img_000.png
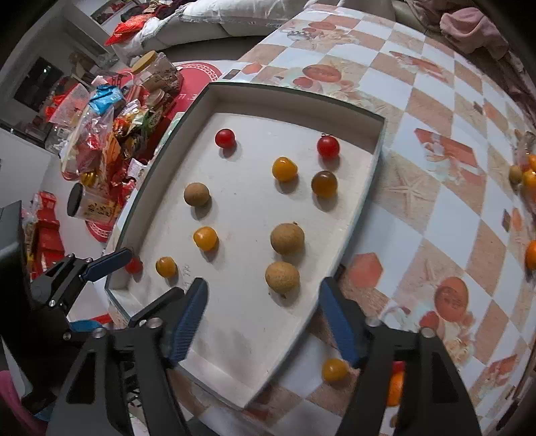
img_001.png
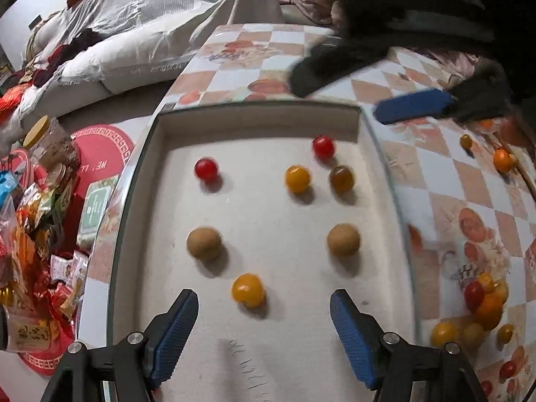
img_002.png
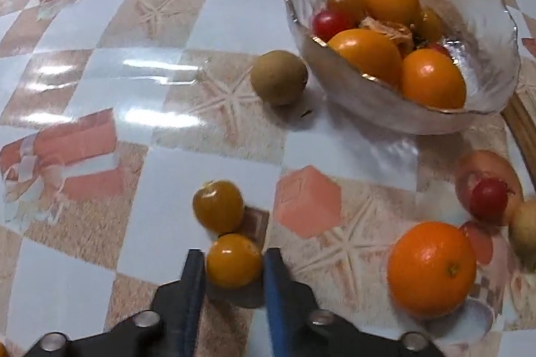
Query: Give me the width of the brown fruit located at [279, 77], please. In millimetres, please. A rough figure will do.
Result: about 26 millimetres
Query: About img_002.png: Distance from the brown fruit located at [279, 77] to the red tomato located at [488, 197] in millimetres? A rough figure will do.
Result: about 114 millimetres
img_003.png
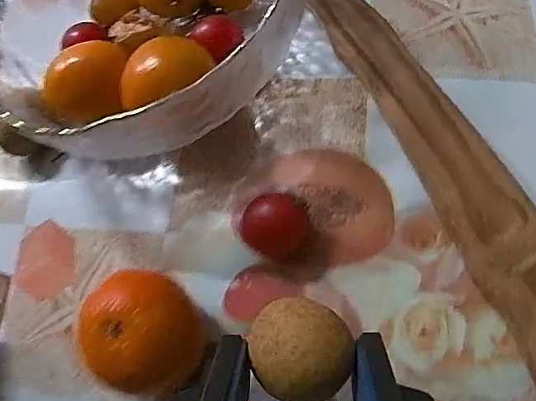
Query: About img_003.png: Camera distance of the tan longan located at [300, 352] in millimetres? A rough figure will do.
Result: about 108 millimetres
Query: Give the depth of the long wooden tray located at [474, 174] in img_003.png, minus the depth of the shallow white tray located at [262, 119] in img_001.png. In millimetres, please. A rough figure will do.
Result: -60 millimetres
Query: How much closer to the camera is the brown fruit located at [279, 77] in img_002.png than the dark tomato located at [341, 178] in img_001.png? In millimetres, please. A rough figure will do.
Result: 40 millimetres
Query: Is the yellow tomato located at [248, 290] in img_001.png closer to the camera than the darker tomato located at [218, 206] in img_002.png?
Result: no
